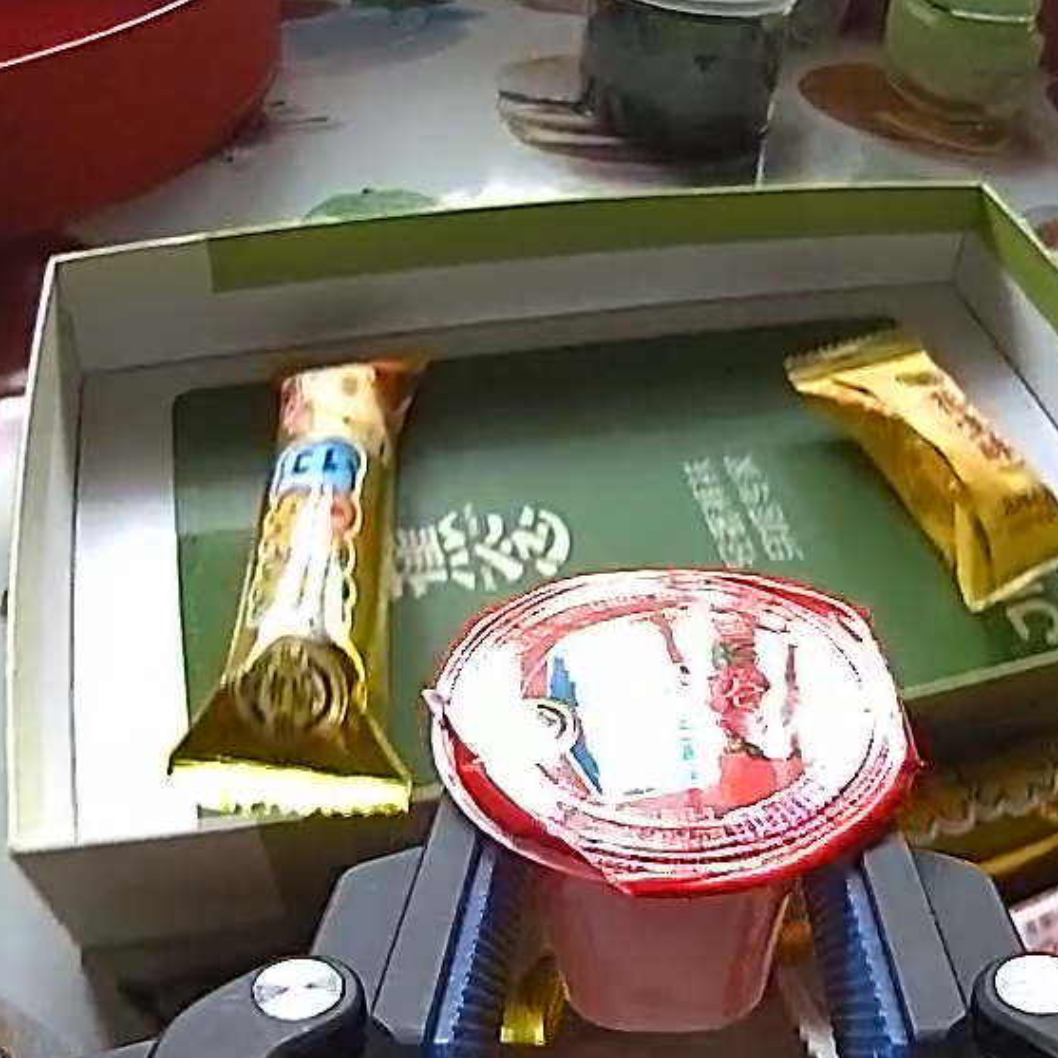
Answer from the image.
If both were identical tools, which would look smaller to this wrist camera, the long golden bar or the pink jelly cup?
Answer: The long golden bar.
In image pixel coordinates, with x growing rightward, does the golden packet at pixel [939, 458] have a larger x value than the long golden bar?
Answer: Yes.
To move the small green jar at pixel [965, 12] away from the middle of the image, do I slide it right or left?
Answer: Right.
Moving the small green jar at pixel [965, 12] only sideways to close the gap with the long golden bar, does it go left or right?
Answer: Left.
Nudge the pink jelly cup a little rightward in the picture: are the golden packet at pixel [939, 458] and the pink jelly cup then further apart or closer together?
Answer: Closer together.
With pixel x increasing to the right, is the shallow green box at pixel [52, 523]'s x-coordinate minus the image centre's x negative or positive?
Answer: Negative.
